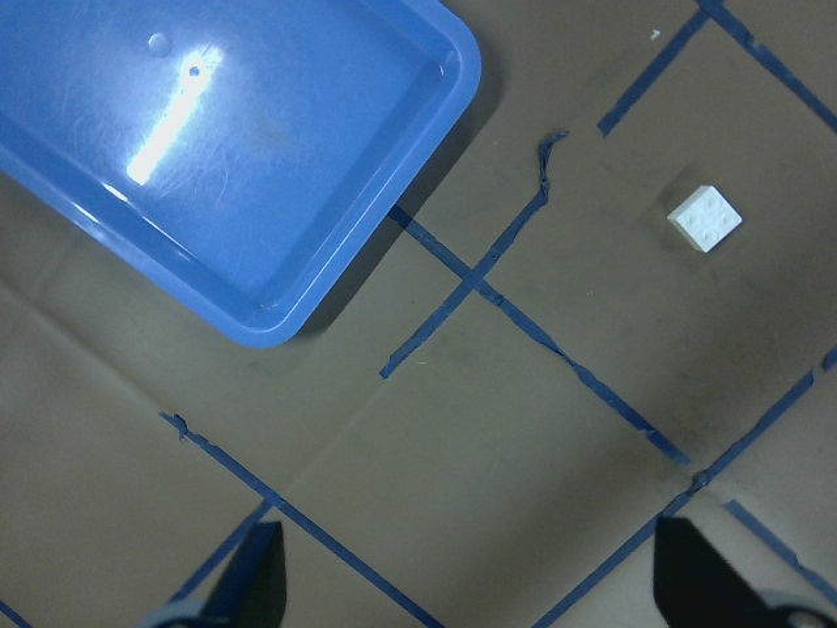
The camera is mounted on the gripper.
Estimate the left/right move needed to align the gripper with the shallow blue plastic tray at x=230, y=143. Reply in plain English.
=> Maybe 15 centimeters to the left.
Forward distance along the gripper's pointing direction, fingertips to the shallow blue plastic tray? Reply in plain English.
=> About 29 centimeters along the axis.
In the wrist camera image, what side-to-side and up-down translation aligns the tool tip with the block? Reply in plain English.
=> 18 centimeters to the right and 10 centimeters up should do it.
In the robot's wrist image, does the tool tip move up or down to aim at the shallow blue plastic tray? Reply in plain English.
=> Up in the wrist-cam view.
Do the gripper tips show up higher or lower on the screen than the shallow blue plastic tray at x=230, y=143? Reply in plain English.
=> The gripper tips are lower in the image.
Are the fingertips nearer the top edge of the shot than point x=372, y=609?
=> Yes.
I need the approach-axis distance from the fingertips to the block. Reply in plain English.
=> About 26 centimeters.
